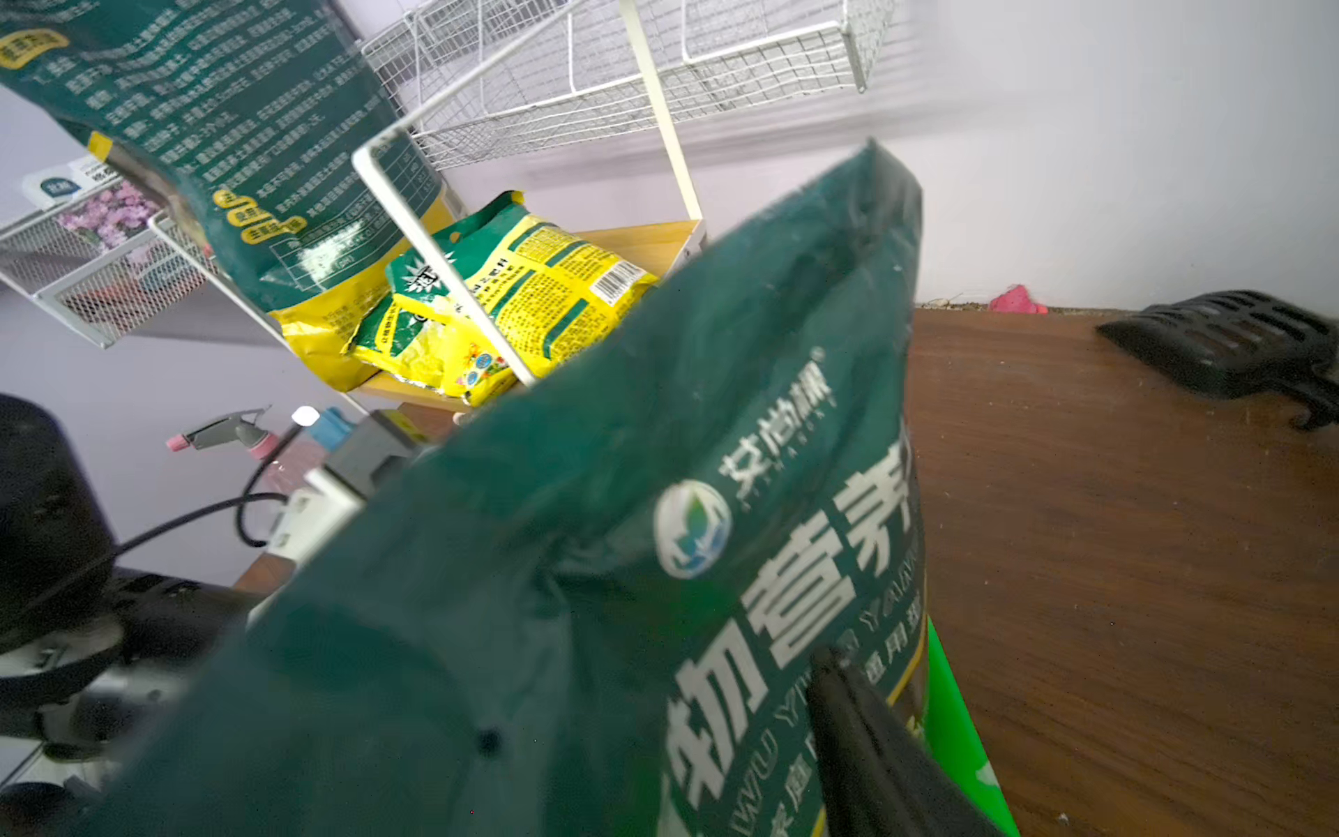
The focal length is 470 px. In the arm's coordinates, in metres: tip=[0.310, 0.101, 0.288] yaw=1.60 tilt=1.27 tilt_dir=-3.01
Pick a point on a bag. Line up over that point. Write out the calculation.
Bag: pixel (234, 100)
Where the gripper would land: (821, 832)
Gap right in the picture ≈ -0.237 m
Gap up in the picture ≈ 0.279 m
Picture right, in the arm's axes = (cos(yaw), sin(yaw)) = (cos(1.60), sin(1.60)) = (-0.029, 1.000)
Picture up, in the arm's axes = (-sin(yaw), cos(yaw)) = (-1.000, -0.029)
Move = gap right × picture right + gap up × picture up = -0.237 × (-0.029, 1.000) + 0.279 × (-1.000, -0.029) = (-0.272, -0.245) m
New position = tip + move = (0.310, 0.101) + (-0.272, -0.245) = (0.038, -0.144) m
Distance to move = √((-0.272)² + (-0.245)²) = 0.366 m
Already lined up (within 0.02 m)? 0.366 ≥ 0.02, so no
